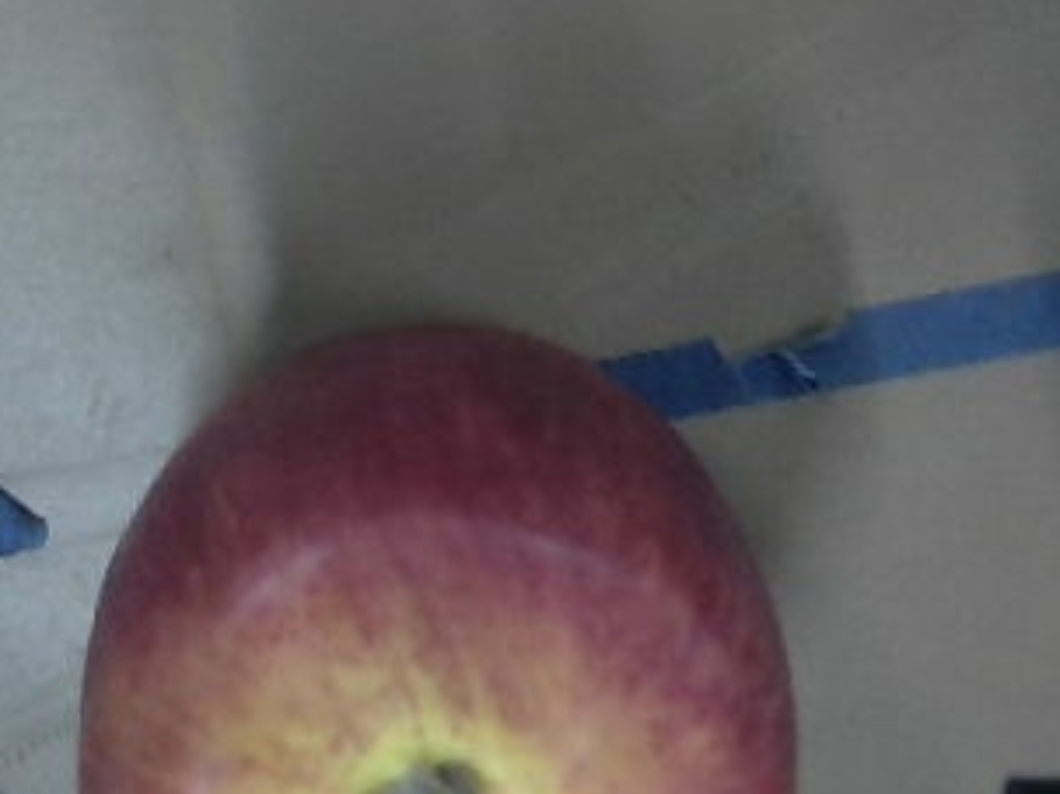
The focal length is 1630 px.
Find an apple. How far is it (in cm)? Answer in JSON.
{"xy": [442, 708], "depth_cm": 14.3}
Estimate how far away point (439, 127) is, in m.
0.194
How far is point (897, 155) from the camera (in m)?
0.193
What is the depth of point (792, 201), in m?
0.195
